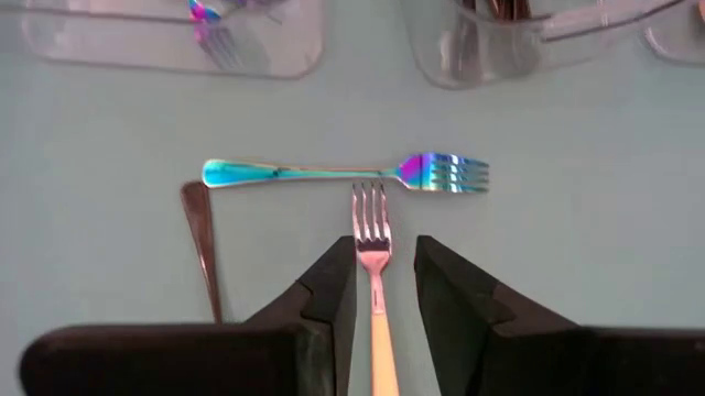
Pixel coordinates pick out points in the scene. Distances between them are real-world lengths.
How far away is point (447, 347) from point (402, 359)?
0.609 feet

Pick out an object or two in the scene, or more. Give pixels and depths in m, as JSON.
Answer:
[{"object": "orange-handled fork", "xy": [373, 238], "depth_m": 0.251}, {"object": "orange handle", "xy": [382, 358], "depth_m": 0.240}, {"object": "blue fork", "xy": [342, 172], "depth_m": 0.259}]

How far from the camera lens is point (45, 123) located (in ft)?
0.87

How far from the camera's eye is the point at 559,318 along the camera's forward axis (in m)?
0.06

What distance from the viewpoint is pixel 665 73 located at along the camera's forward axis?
0.863 ft

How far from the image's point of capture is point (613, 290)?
25.1 centimetres

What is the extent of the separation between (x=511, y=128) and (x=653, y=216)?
0.390 ft

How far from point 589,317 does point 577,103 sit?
154mm

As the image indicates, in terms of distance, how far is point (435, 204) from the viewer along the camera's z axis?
258 mm

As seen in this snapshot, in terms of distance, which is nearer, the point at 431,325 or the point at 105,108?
the point at 431,325

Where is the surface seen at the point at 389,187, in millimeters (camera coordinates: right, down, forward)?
(29, -7, 259)

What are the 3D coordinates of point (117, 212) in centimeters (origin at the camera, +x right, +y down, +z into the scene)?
(-16.9, 1.1, 26.0)

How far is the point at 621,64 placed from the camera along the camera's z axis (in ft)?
0.87

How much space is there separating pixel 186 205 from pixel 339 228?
112mm

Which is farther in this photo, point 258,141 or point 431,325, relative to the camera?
point 258,141

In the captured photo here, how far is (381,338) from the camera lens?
242 millimetres

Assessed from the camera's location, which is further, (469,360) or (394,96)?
(394,96)

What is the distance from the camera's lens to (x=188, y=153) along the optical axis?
0.863ft
